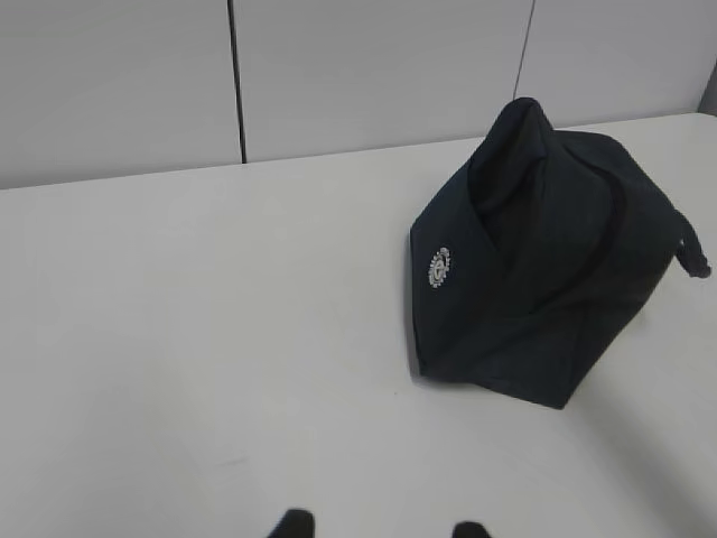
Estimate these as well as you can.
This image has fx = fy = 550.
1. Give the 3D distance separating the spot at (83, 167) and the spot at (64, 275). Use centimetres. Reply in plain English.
They're about 17 cm apart.
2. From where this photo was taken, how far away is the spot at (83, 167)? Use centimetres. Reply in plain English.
I'd estimate 59 cm.
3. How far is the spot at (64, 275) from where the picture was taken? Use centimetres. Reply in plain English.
That's 47 cm.
